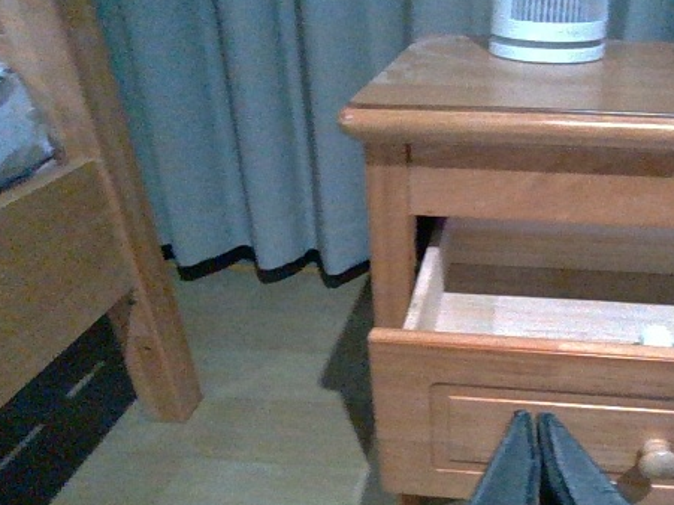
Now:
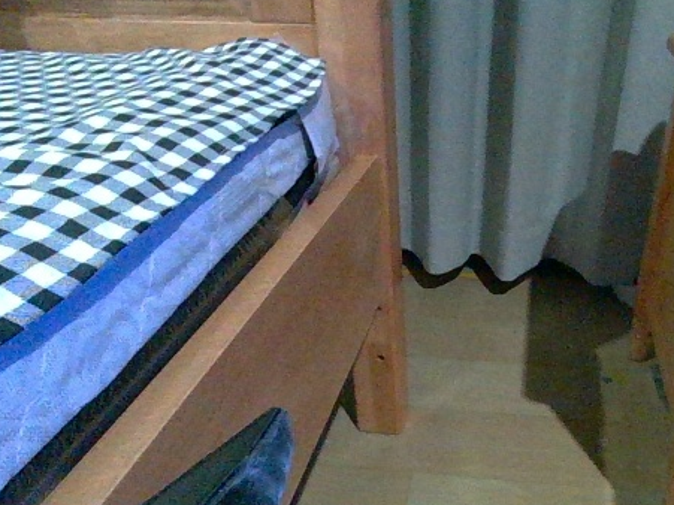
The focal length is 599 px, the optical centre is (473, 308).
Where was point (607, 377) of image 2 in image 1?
hidden
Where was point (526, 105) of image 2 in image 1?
hidden
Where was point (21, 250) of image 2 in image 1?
out of view
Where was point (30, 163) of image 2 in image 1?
out of view
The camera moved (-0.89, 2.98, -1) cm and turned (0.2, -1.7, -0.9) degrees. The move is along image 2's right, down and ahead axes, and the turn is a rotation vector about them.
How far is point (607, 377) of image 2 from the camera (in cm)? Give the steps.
Match in image 1: hidden, so can't triangulate
Depth by eye ≈ 91.5 cm
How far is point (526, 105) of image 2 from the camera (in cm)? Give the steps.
Match in image 1: hidden, so can't triangulate
Depth by eye ≈ 91.6 cm
